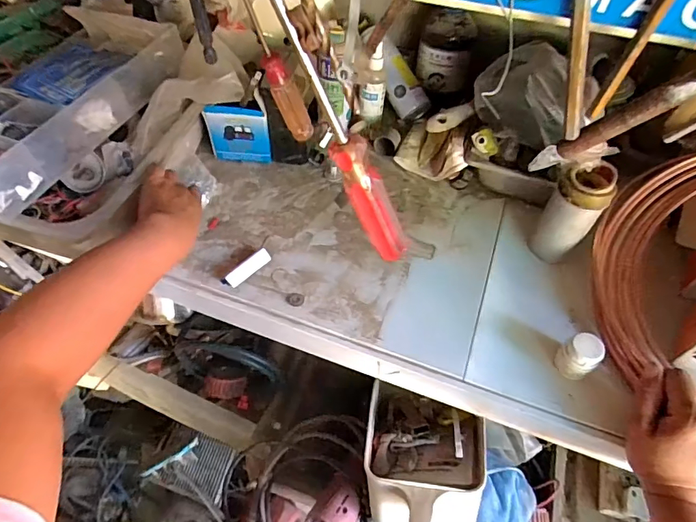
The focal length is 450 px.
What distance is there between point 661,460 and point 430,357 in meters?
0.220

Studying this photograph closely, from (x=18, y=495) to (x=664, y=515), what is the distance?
1.602ft

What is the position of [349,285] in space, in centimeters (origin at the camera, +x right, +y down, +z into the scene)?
(0.2, 2.9, 55.0)

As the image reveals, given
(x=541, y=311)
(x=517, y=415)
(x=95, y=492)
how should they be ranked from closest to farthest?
(x=517, y=415) < (x=541, y=311) < (x=95, y=492)

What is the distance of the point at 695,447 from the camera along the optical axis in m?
0.397

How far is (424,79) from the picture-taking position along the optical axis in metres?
0.711

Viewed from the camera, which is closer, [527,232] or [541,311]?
[541,311]

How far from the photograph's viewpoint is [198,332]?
0.798 meters

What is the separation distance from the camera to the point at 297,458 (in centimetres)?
69.0

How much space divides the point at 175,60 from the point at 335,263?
333 mm

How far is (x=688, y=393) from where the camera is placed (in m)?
0.408

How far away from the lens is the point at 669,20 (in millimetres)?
164

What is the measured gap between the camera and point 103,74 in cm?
51.3

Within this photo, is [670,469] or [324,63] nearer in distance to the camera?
[670,469]

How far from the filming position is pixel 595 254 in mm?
532

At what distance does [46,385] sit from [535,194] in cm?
56.3

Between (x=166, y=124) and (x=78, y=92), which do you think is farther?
(x=166, y=124)

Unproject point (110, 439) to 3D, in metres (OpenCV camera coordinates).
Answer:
(-0.707, 0.531, 1.336)

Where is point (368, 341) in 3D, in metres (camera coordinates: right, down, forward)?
(0.023, 0.090, 0.508)

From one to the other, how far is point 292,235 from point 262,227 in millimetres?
44

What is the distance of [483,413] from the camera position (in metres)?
0.492

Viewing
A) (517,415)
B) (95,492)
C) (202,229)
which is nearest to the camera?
(517,415)

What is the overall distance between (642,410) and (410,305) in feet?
0.801
